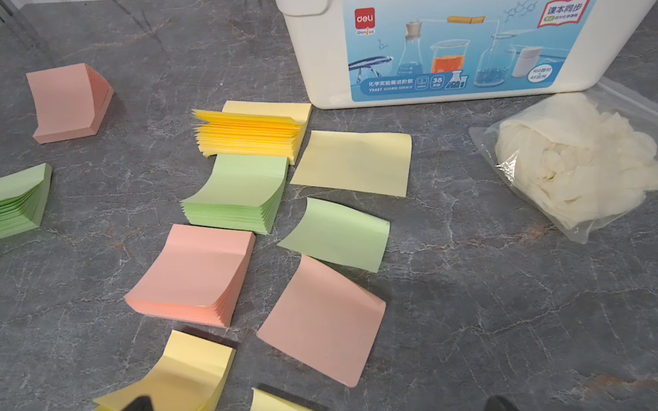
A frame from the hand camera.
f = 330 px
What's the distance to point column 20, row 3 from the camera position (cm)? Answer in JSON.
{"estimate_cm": 65.4}
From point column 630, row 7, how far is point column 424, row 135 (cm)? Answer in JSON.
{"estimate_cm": 16.5}
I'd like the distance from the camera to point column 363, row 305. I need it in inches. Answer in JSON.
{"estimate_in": 9.6}
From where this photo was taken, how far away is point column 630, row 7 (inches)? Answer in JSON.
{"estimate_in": 10.4}
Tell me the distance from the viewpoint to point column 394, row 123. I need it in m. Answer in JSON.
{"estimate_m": 0.348}
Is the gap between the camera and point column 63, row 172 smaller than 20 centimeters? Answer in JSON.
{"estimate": false}
